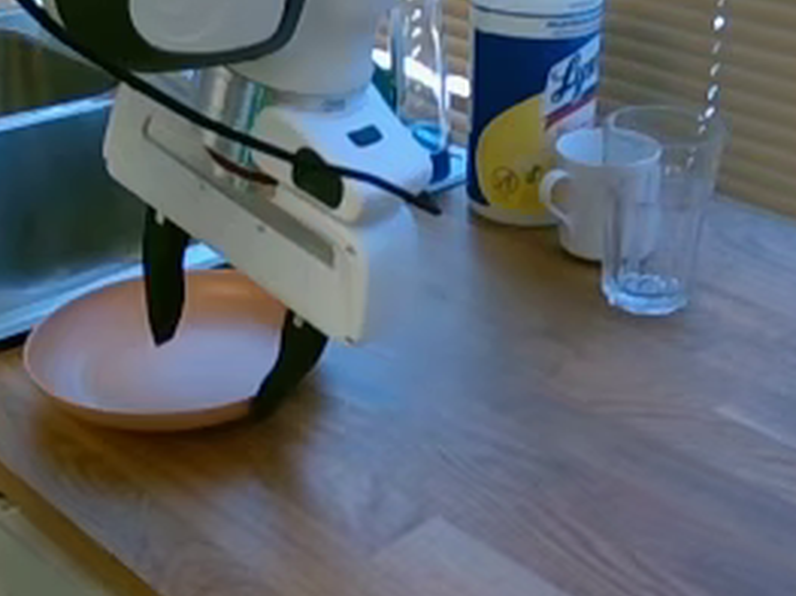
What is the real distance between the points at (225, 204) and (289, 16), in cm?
14.6
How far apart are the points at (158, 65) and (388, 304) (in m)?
0.17
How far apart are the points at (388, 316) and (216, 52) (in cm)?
17.2
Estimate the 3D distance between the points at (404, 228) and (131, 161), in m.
0.17
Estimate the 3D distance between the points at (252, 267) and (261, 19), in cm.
16.7
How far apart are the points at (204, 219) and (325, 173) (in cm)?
11.1
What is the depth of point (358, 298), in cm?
60.2
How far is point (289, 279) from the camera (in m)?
0.63
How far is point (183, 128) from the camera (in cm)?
63.4
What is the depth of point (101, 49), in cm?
49.3
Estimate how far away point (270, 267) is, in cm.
63.6
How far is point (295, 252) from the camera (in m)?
0.62
